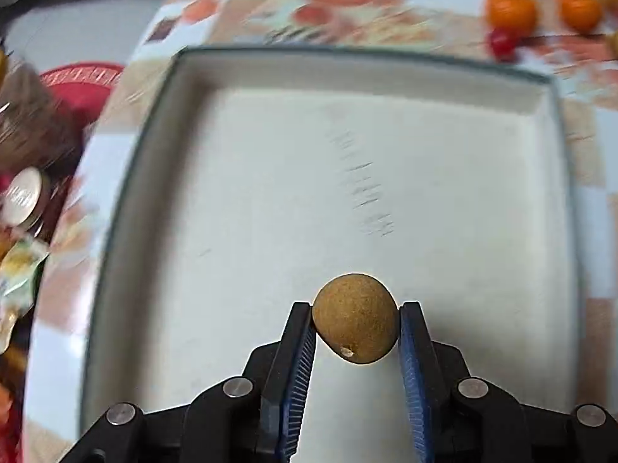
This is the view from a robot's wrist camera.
Since the brown longan won't move, the white tray @ (558, 186) must go to the left in the image to meet it.
versus the brown longan, the white tray @ (558, 186) in camera depth: farther
The way the white tray @ (558, 186) must go, vertically in the frame, to land at the brown longan is down.
